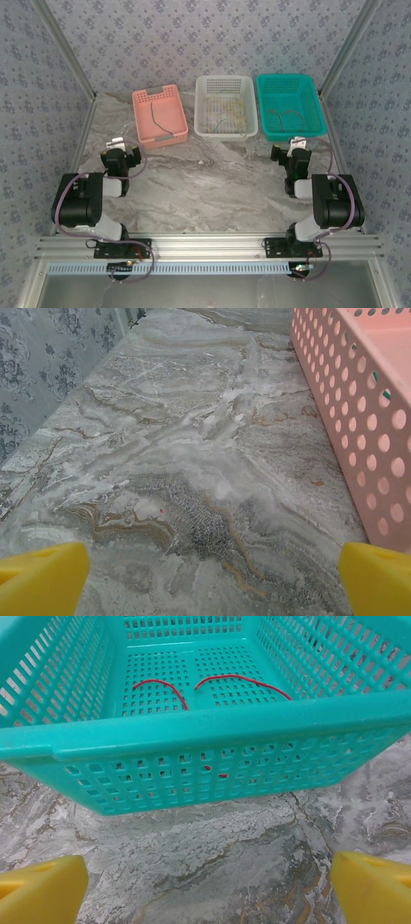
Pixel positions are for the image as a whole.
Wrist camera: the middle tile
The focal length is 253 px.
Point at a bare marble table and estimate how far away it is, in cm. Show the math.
Position in the image: (192, 468)
Endpoints: (5, 462), (336, 462)
Size in pixels = 336 - 5 = 331 px
Actual size ≈ 26.4 cm
Distance from the camera = focal length · actual size / size in pixels = 253 · 26.4 / 331 = 20.2 cm
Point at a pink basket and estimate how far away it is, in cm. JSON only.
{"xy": [359, 404], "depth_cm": 14.2}
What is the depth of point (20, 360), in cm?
27.4
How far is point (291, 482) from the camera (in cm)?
17.6
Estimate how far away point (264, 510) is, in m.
0.164
